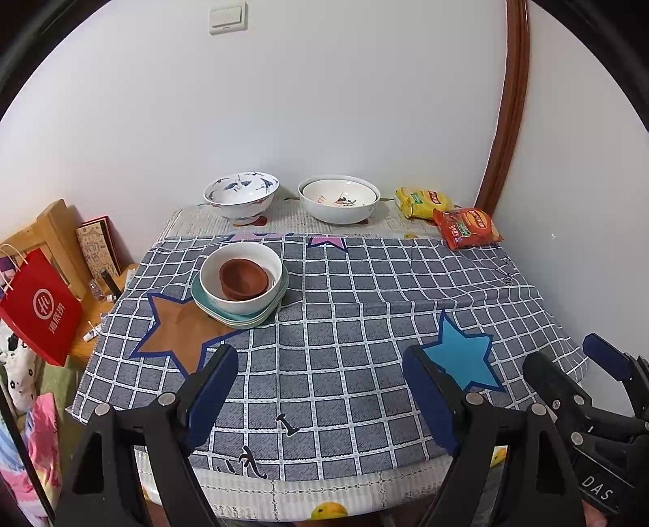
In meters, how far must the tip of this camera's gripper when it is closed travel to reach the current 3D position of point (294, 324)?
0.237

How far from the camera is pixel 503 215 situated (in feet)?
2.156

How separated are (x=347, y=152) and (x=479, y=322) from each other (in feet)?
1.721

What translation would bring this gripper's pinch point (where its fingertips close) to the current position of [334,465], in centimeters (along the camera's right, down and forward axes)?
(1.6, 17.4, 9.9)

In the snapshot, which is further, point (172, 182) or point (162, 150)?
point (172, 182)

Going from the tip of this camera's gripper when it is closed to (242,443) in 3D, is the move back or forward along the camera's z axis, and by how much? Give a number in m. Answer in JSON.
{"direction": "forward", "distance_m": 0.110}

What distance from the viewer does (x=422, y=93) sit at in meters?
0.492

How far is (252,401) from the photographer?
280mm

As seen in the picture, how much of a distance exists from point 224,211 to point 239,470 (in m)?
0.480

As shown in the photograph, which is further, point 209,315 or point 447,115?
point 447,115

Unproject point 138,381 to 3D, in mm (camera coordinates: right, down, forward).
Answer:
(-264, 144, 270)

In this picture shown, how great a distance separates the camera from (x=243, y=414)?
0.877ft

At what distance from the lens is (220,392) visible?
0.088 meters

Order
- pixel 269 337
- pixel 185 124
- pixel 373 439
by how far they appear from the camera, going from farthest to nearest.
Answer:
1. pixel 185 124
2. pixel 269 337
3. pixel 373 439

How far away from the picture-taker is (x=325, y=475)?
220 mm

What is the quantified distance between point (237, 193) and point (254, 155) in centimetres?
11.1

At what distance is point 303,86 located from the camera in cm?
47.3

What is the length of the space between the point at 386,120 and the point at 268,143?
1.050 ft

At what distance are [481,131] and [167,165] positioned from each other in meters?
0.948

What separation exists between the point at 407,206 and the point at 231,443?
0.632 m

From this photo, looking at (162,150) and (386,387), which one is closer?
(386,387)

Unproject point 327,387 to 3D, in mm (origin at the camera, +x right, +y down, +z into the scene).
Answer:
(9, 136, 303)

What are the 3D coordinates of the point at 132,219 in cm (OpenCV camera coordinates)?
(-61.0, -20.4, 62.3)

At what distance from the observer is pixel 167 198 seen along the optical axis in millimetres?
610

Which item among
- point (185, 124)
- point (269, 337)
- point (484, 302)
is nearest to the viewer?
point (269, 337)

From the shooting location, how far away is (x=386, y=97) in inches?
19.85

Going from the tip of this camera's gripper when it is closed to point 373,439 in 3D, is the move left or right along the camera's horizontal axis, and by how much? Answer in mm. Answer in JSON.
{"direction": "right", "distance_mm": 64}
